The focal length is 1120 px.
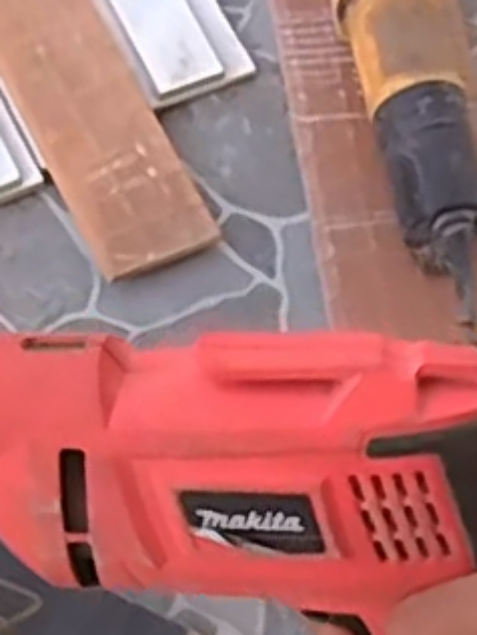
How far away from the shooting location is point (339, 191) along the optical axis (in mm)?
760

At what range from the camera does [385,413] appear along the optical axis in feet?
0.933

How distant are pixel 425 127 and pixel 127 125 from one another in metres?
0.191

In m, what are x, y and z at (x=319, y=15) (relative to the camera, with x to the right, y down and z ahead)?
(0.054, -0.207, 0.821)

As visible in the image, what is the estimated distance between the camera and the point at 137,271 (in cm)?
70.8

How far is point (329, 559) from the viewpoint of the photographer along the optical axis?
291mm

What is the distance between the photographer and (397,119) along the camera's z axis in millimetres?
723

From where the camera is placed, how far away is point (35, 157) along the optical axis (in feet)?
2.446

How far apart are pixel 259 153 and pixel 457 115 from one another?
0.440 ft

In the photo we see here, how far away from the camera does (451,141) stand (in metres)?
0.709

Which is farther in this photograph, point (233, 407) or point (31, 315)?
point (31, 315)

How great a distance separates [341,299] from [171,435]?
0.444 meters

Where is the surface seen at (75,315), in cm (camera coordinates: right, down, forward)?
(-10.4, -0.1, 71.0)

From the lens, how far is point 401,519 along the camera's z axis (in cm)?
29.1

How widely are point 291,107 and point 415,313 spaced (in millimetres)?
172

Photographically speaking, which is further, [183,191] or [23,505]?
[183,191]

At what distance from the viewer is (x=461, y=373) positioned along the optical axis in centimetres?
29.2

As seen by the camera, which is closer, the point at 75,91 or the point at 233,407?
the point at 233,407

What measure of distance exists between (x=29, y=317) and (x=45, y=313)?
0.42 inches

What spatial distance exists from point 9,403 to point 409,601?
0.392 ft

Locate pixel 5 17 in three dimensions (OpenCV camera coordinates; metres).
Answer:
(-0.162, -0.205, 0.794)
